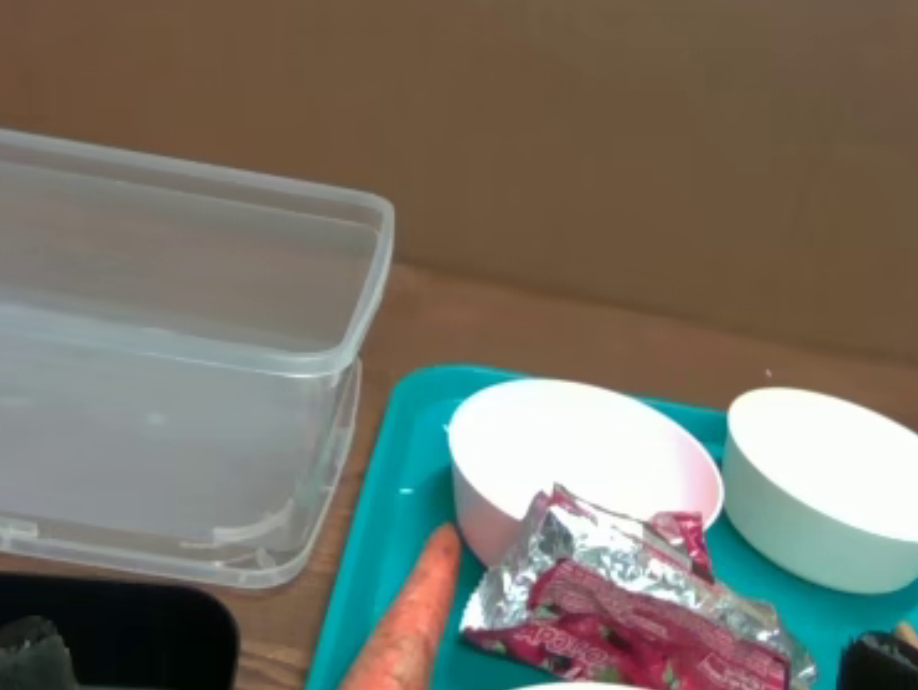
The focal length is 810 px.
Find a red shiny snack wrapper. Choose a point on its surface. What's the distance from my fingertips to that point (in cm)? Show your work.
Where the fingertips would meet: at (447, 664), depth ~ 9.5 cm
Red shiny snack wrapper: at (599, 601), depth ~ 27.0 cm
Forward = object depth - fingertip depth = 27.0 - 9.5 = 17.5 cm
Right of the fingertips ~ 4.9 cm
Down from the fingertips ~ 4.1 cm
Total distance = sqrt(forward**2 + right**2 + down**2) = sqrt(17.5**2 + 4.9**2 + 4.1**2) = 18.6 cm
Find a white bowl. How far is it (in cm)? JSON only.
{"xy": [864, 492], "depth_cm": 41.7}
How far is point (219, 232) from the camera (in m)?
0.423
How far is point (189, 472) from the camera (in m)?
0.298
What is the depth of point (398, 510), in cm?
36.8
